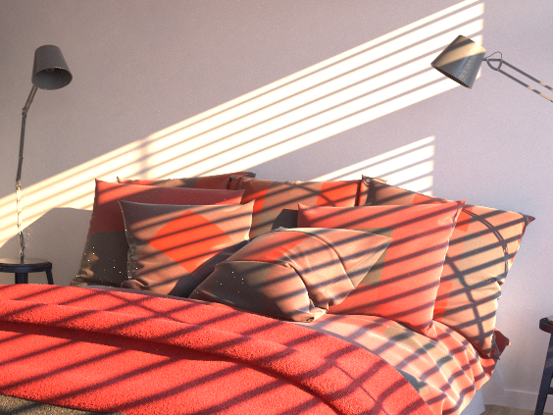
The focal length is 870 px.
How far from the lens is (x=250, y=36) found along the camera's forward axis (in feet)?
14.5

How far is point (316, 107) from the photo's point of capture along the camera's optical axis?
4.29 metres

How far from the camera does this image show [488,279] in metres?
3.58

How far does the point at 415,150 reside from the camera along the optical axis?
162 inches

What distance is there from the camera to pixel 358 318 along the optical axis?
3.22 metres

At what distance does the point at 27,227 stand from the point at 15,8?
1260 millimetres

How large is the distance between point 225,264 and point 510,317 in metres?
1.41

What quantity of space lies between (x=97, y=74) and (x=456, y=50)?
2.18 m

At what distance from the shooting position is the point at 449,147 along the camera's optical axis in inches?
159

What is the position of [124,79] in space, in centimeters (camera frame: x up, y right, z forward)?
(69, -83, 473)

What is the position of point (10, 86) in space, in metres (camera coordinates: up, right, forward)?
(0.70, -1.55, 5.05)

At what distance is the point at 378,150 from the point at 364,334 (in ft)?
4.44

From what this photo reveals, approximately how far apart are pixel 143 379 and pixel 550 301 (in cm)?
226

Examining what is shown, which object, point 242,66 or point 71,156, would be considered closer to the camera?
point 242,66

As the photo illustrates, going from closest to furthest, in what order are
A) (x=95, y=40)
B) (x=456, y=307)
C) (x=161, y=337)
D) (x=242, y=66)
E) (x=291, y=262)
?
1. (x=161, y=337)
2. (x=291, y=262)
3. (x=456, y=307)
4. (x=242, y=66)
5. (x=95, y=40)

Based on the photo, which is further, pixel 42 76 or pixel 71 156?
pixel 71 156

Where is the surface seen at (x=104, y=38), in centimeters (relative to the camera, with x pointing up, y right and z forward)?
(92, -94, 477)

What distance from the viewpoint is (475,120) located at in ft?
13.1

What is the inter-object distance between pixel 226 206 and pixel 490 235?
46.0 inches

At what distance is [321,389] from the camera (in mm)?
2173

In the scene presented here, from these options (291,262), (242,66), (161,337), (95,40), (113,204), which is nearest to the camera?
(161,337)

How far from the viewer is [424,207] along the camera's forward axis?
3.56 meters

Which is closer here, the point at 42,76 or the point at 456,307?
the point at 456,307
